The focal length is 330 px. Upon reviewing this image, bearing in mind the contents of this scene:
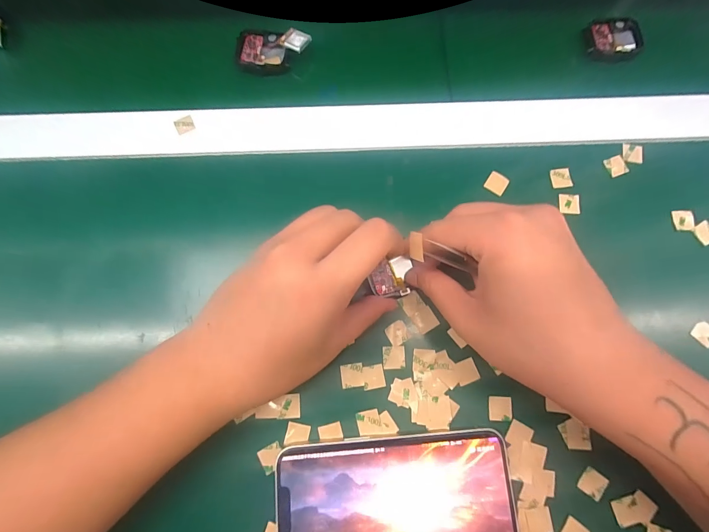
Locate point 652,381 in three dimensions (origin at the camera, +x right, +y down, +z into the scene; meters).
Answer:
(0.133, 0.051, 0.148)

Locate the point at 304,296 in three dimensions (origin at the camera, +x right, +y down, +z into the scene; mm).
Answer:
(-24, 14, 160)

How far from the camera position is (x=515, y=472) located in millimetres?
215

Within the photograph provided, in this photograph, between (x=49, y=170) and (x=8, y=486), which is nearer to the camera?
(x=8, y=486)

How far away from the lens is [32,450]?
169 millimetres

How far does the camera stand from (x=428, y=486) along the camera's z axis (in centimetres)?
20.7

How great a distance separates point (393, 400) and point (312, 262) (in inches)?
4.68

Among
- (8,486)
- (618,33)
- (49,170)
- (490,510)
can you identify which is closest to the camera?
(8,486)

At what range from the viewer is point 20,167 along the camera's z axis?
0.439 meters

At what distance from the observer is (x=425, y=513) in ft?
0.670

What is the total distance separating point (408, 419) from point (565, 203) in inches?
7.85

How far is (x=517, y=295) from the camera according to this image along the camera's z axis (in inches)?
6.03

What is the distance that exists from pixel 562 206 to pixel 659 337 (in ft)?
0.370

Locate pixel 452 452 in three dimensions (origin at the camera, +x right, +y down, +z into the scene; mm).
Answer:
(62, 118, 211)

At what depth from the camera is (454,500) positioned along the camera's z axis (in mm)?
206

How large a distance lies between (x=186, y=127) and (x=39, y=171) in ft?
1.146

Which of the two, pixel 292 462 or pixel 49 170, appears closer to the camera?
pixel 292 462

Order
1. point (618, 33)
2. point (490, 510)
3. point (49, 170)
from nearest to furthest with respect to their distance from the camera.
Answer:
point (490, 510), point (618, 33), point (49, 170)

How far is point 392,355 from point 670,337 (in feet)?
0.649

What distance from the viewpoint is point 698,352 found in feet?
0.764

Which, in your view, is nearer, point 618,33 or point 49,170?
point 618,33

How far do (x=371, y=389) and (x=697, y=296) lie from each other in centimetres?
24.9

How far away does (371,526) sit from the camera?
202 mm
